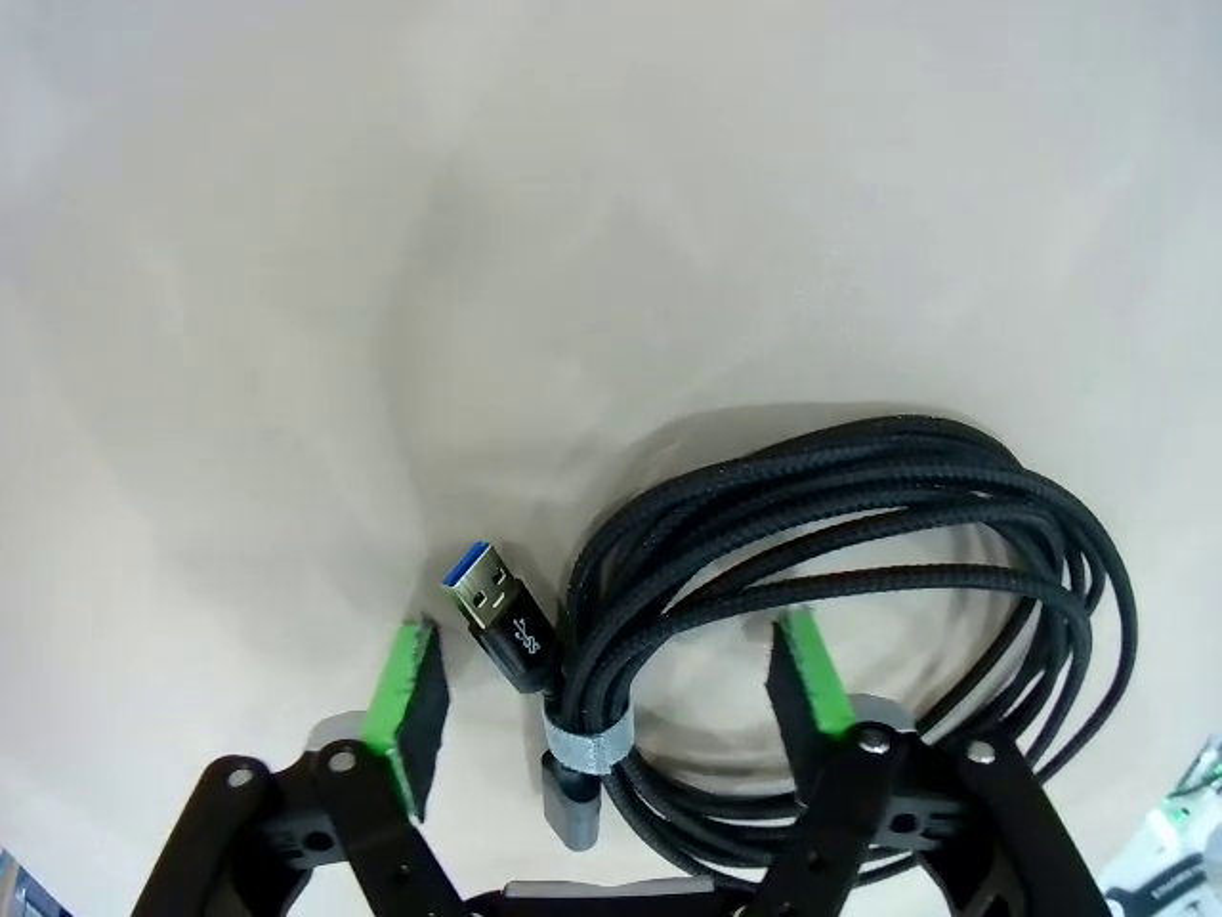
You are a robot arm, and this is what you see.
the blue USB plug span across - 0.013 m
